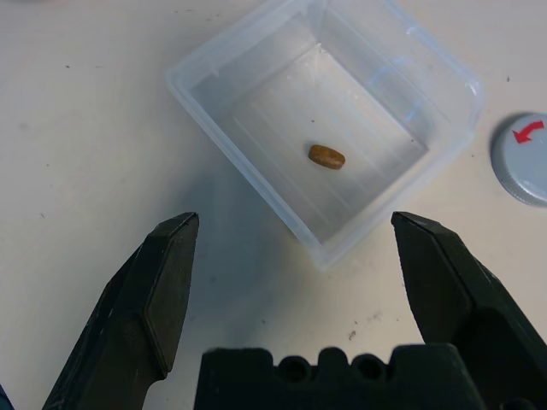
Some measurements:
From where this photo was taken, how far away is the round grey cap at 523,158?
173 millimeters.
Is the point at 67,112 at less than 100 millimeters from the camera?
No.
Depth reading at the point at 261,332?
163 millimeters.
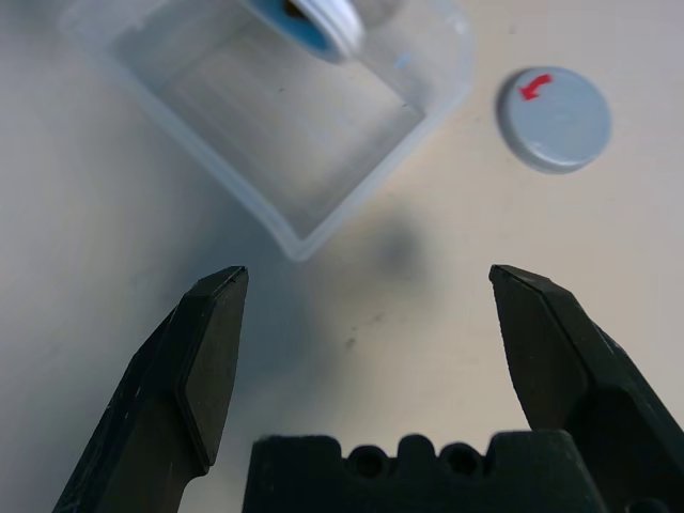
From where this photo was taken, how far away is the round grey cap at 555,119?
181 millimeters.
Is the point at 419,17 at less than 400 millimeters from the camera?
Yes.
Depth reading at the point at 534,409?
95 millimeters.
